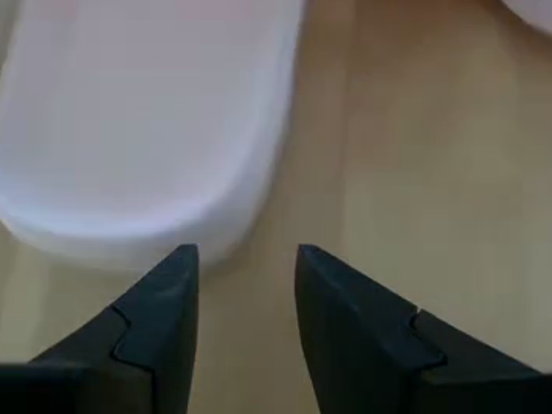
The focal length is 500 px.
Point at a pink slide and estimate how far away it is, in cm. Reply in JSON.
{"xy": [152, 82], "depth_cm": 15.9}
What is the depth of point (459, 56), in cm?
15.4
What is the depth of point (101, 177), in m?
0.151
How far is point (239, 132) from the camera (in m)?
0.149
